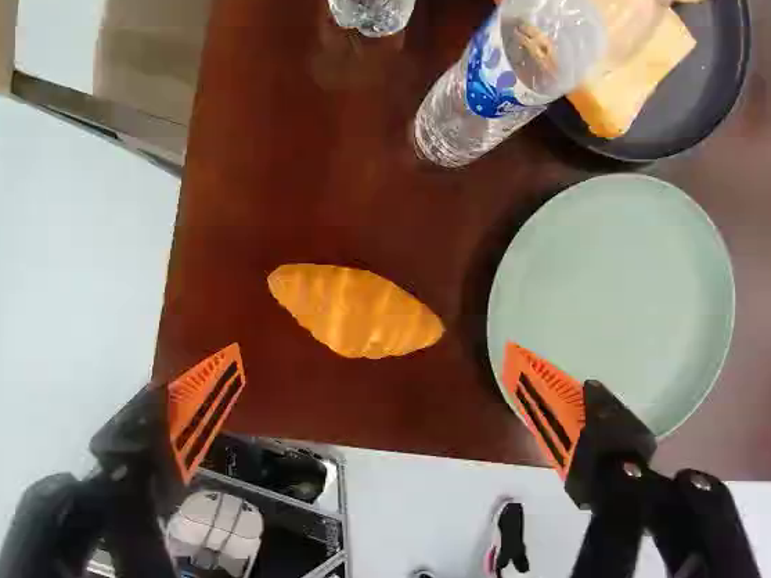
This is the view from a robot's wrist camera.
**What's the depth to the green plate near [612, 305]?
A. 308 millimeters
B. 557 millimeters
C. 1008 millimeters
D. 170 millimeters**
A

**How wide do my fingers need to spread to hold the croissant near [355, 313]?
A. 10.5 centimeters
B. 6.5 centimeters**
B

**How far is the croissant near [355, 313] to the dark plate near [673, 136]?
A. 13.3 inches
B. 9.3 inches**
A

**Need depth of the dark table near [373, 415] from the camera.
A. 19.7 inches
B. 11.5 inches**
B

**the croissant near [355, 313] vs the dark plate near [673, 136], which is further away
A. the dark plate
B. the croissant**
A

